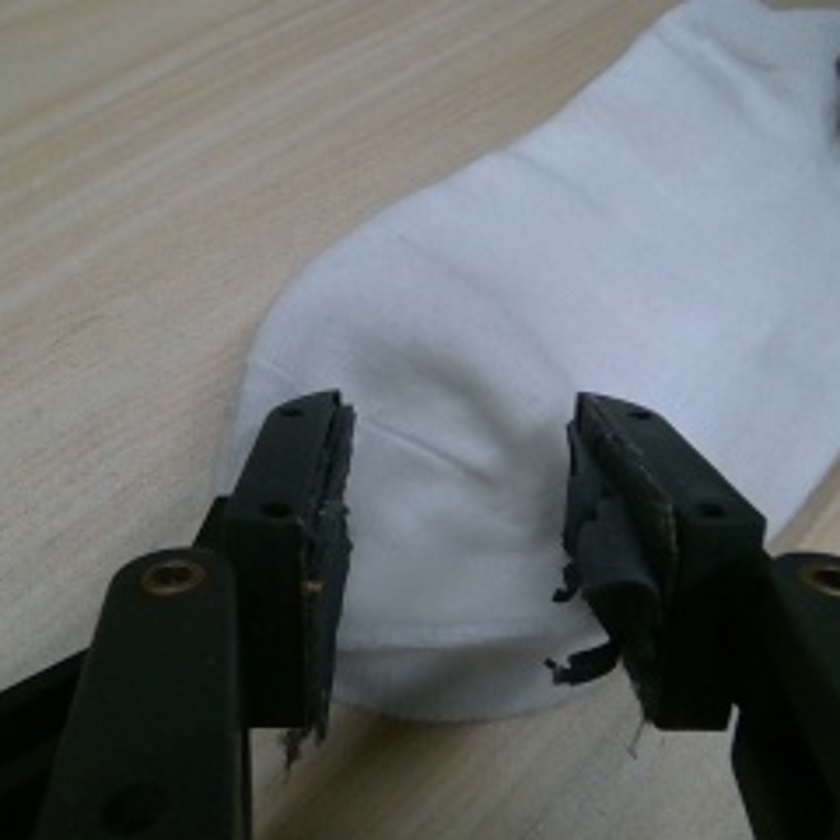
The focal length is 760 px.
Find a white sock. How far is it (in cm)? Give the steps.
Location: (677, 260)
Edges: (488, 155), (782, 524)
Apparent size = sqrt((782 - 488)**2 + (524 - 155)**2) = 472 px
True size ~ 8.0 cm
Distance from the camera = focal length * true size / apparent size = 760 * 8.0 / 472 = 12.9 cm
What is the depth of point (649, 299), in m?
0.129
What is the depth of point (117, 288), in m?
0.129
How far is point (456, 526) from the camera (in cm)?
9.7
